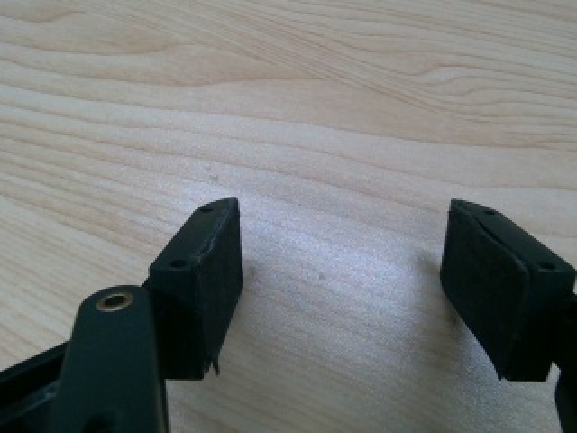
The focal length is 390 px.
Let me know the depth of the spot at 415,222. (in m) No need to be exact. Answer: 0.11 meters
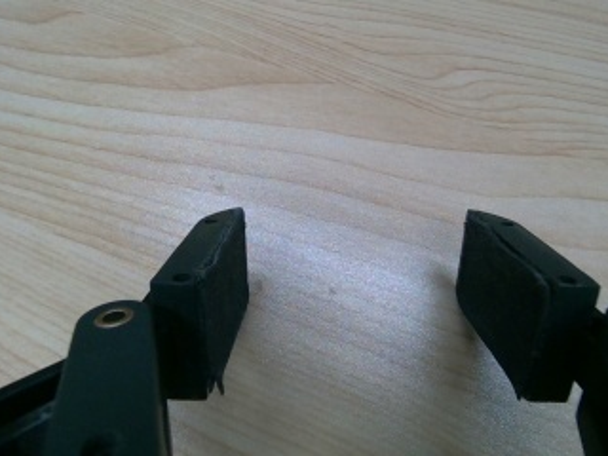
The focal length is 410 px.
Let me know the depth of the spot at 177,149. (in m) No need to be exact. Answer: 0.13 meters
